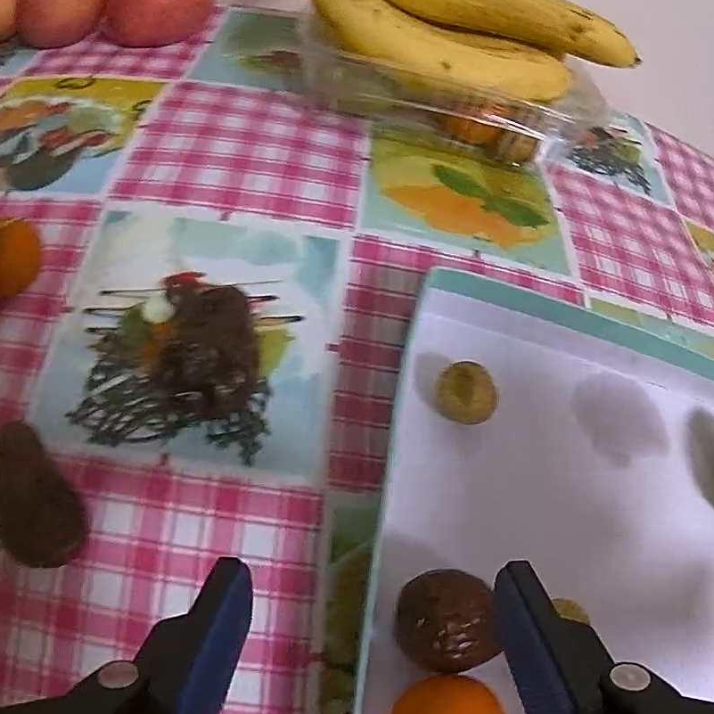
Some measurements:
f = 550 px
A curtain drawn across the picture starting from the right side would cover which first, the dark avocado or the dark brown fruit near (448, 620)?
The dark brown fruit.
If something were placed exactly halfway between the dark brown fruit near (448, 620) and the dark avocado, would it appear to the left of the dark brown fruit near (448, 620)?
Yes.
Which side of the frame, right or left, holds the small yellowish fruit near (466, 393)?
Right.
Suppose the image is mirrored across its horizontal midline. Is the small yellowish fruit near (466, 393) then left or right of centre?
Right.
